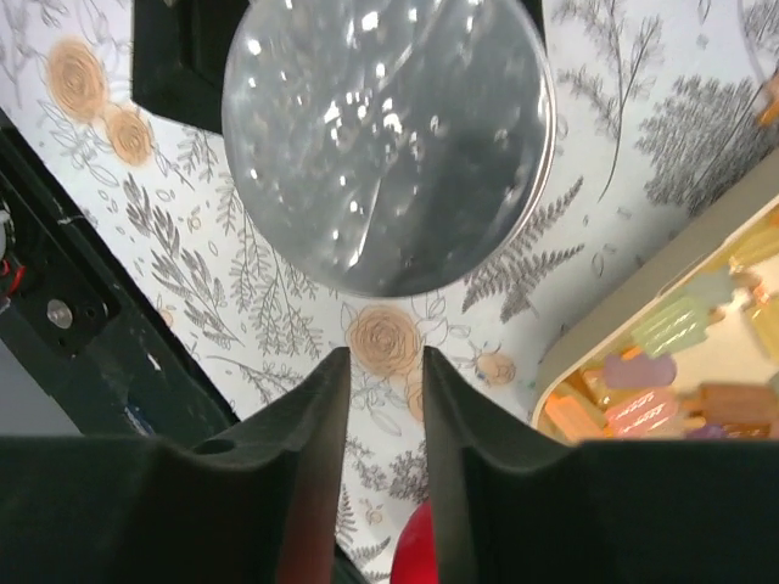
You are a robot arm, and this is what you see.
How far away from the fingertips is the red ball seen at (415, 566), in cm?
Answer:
12.1
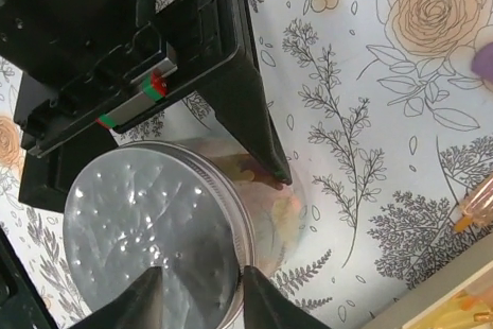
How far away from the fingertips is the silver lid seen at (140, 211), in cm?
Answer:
3.4
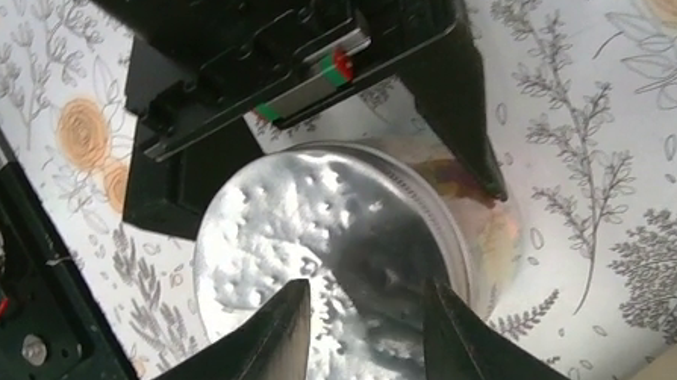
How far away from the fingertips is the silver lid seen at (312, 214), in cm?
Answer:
2.7
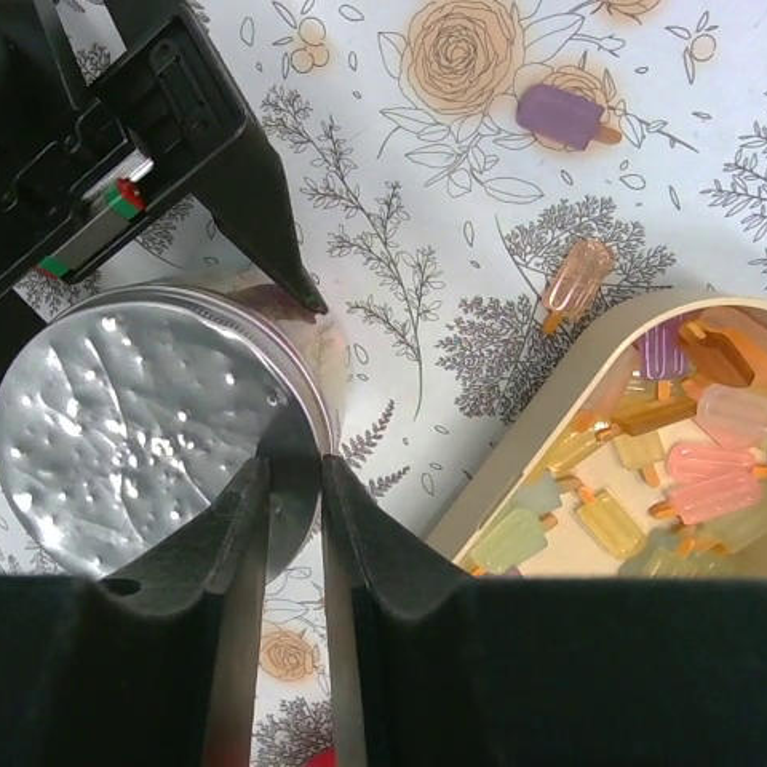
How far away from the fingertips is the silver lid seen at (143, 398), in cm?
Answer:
4.0
